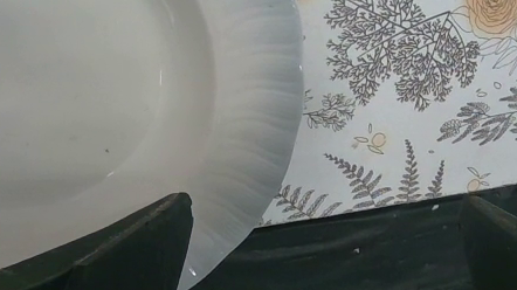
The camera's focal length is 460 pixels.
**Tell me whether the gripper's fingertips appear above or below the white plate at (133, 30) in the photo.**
Below

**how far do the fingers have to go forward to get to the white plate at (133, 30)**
1.9 inches

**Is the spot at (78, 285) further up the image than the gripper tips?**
No

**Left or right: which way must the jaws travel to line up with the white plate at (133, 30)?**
Left

